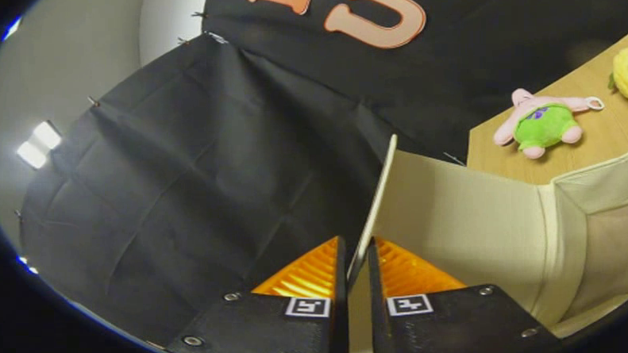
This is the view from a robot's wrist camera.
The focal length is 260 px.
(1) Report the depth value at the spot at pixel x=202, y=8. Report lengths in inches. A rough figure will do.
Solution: ~31 inches
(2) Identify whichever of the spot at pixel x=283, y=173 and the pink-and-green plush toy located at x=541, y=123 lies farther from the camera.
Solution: The spot at pixel x=283, y=173
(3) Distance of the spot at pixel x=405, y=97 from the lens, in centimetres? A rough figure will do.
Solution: ~82 centimetres
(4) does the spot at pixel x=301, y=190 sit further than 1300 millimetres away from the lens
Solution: No
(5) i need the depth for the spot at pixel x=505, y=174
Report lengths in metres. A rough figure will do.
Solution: ~0.46 metres
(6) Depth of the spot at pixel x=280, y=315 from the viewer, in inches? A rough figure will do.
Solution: ~3 inches
